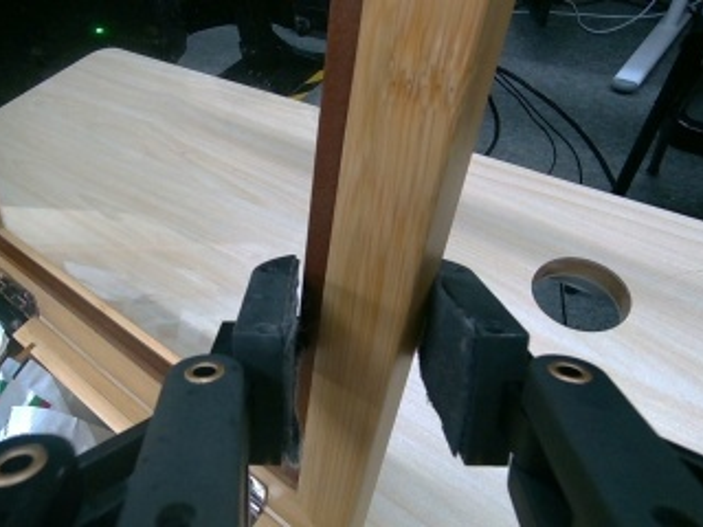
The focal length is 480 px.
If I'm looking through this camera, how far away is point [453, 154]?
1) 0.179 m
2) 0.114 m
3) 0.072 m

3

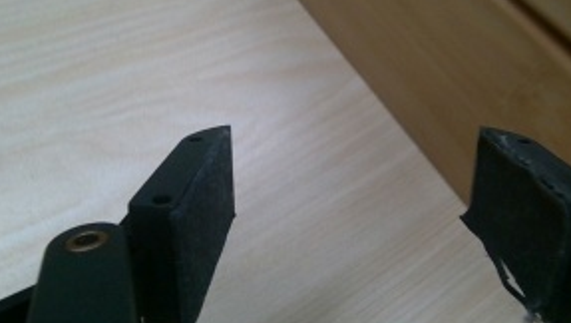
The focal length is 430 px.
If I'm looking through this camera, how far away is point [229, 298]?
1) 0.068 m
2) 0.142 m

2

